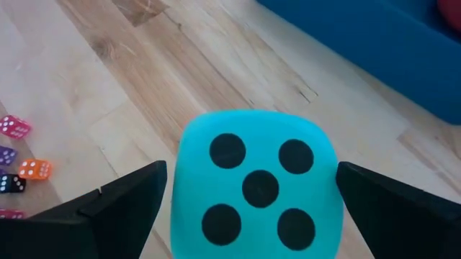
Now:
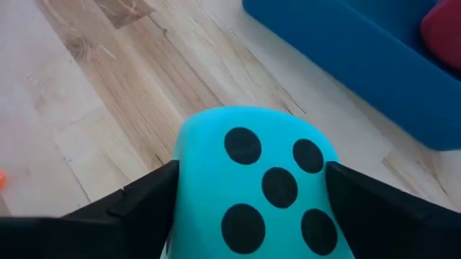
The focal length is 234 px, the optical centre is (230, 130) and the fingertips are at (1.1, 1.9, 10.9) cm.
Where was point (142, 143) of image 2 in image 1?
[165, 129]
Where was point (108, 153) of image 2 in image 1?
[135, 140]
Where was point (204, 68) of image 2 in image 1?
[218, 58]
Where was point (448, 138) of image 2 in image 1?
out of view
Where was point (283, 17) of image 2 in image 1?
[292, 4]
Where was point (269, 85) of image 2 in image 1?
[281, 70]
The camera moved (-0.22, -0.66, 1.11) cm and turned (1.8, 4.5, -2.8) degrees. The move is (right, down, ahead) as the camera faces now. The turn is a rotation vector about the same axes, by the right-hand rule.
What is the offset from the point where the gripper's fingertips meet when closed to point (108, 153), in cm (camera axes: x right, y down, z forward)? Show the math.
Same point in image 1: (135, 140)
Lens distortion: small
Corrected for the turn = (135, 140) rotated by (-1.8, -4.5, 2.8) degrees = (112, 143)
Shift in y = 143 − 153 = -10 px
Pixels from centre = 143 − 130 = 13 px
Depth = (focal length × move down − pixels from centre × move ahead) / shift = (234 × (-0.66) − 13 × 1.11) / (-10) = (-154.44 − 14.43) / (-10) = -168.87 / (-10) = 16.9 cm
Right of the camera ≈ -9.0 cm
Down from the camera ≈ 1.7 cm
From the fingertips = (right, down, depth) − fingertips = (-9.0, 1.7, 16.9) − (1.1, 1.9, 10.9) = (-10.1, -0.2, 6.0) cm
Between the fingers? no
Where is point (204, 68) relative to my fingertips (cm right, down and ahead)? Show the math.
Same point in image 1: (218, 58)
Lens distortion: small
Corrected for the turn = (218, 58) rotated by (-1.8, -4.5, 2.8) degrees = (203, 65)
Shift in y = 65 − 68 = -3 px, too small to triangulate
Estimated depth ≈ 20.5 cm
Right of the camera = (x − centre x) × depth / focal length = (204 − 230) × 20.5 / 234 = -2.3 cm
Down from the camera = (y − centre y) × depth / focal length = (68 − 130) × 20.5 / 234 = -5.4 cm
From the fingertips = (right, down, depth) − fingertips = (-2.3, -5.4, 20.5) − (1.1, 1.9, 10.9) = (-3.4, -7.3, 9.6) cm
Between the fingers? no
